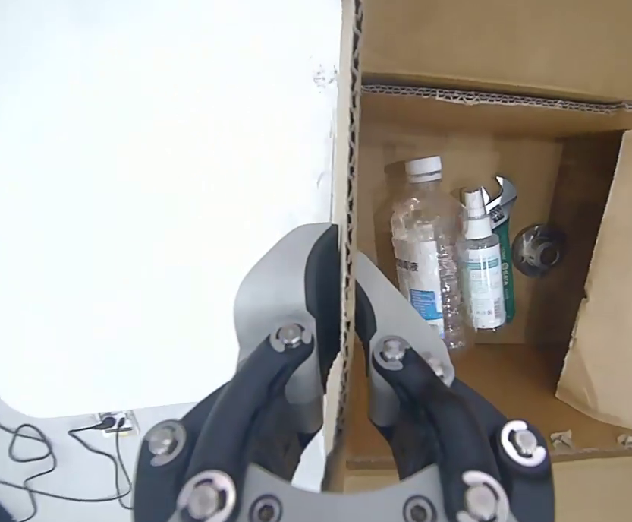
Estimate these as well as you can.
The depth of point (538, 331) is 34 cm.
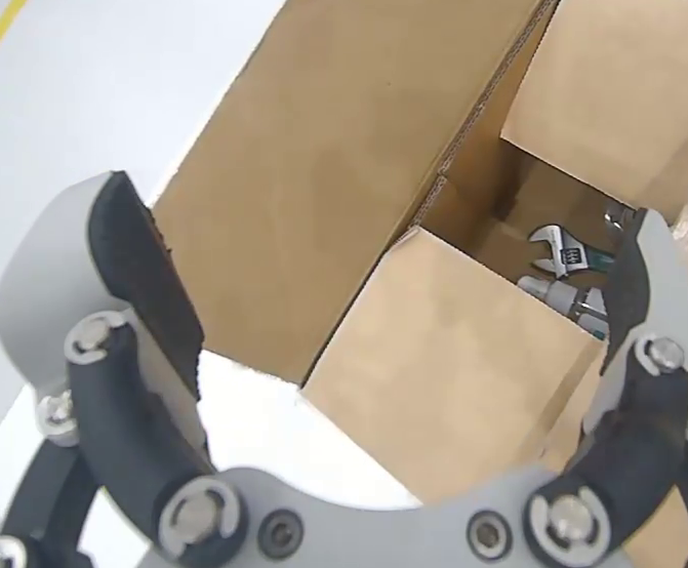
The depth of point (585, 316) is 35 cm.
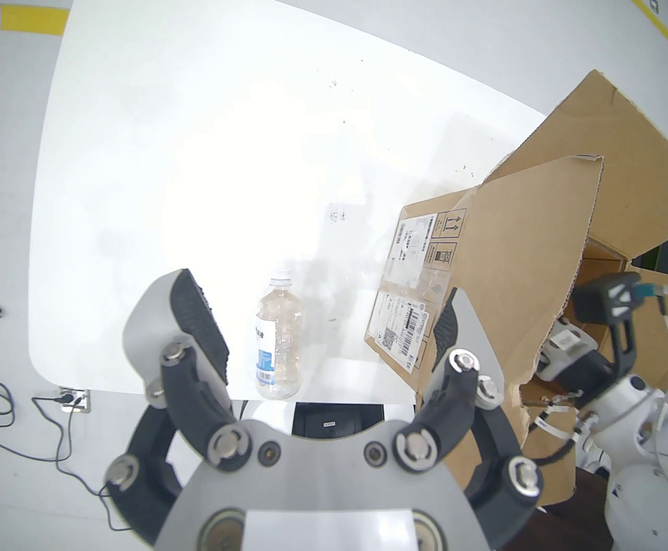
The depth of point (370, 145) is 39 cm.
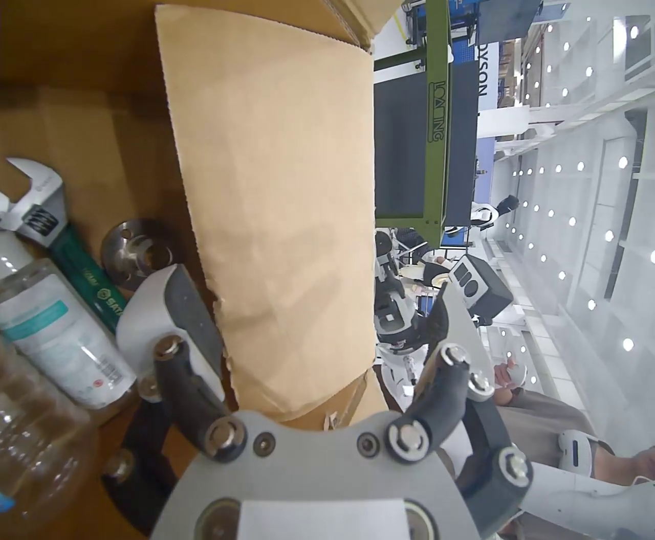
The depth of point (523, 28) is 284 cm.
